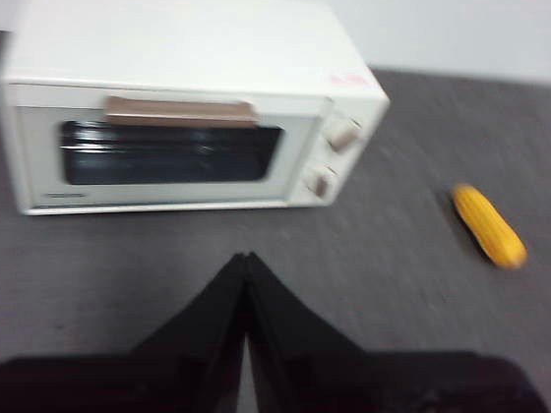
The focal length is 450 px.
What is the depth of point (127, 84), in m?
0.38
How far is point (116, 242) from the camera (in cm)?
50.5
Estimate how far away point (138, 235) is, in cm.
51.7
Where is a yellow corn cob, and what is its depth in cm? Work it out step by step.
Pixel: (496, 236)
Endpoints: (475, 236), (500, 215)
Size in the image = √((500 − 475)² + (236 − 215)²) = 33 px
Actual size ≈ 4.2 cm
Depth = focal length × actual size ÷ size in the image = 450 × 4.2 ÷ 33 = 57.3 cm
